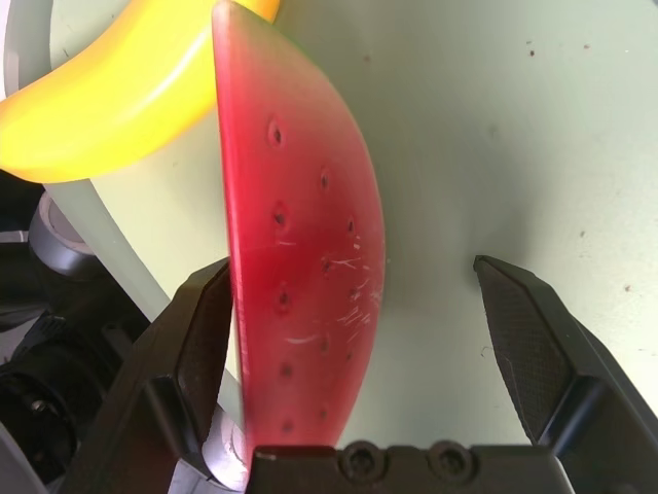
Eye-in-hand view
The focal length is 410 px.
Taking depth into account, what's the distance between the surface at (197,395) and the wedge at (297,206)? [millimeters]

Roughly 47 mm in a straight line.

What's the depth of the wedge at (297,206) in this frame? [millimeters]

Approximately 93 mm.

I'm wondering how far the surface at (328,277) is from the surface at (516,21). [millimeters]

It comes to 91 mm.

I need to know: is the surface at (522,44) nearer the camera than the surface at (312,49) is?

yep

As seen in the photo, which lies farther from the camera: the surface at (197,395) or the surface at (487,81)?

It would be the surface at (487,81).

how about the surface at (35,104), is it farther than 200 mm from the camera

nope

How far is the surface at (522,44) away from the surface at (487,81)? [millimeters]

Around 13 mm, point to point.

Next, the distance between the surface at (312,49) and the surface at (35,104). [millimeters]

107 mm

